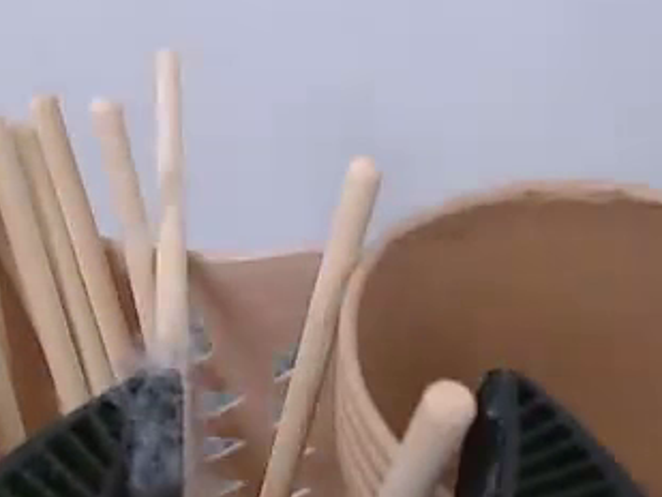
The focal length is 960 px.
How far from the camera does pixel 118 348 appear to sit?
170 millimetres

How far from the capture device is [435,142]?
361mm

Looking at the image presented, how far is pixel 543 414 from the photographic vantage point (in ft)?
0.383

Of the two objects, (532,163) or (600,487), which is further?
(532,163)

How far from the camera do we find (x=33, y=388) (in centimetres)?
17.3

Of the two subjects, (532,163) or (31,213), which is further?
(532,163)

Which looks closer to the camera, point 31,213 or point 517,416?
point 517,416

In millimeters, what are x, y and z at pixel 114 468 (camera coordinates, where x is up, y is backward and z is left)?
(-24, -106, 24)

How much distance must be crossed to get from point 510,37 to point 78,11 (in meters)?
0.156

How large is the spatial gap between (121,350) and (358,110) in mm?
205

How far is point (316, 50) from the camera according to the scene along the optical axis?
1.125ft

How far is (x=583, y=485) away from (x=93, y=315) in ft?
0.313

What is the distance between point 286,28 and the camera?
0.339m

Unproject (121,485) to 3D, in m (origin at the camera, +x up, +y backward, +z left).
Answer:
(-0.026, -0.107, 0.023)

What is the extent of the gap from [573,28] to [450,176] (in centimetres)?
7.4

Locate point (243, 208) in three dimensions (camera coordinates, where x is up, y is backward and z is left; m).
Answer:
(0.016, -0.399, 0.036)

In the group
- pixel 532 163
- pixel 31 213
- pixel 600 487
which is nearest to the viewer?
pixel 600 487

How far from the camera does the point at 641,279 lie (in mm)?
179

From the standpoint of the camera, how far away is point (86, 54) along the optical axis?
1.185 ft

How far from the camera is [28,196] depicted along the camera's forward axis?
0.525ft

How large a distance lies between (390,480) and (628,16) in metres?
0.232

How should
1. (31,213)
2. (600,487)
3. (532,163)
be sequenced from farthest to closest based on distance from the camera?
(532,163)
(31,213)
(600,487)
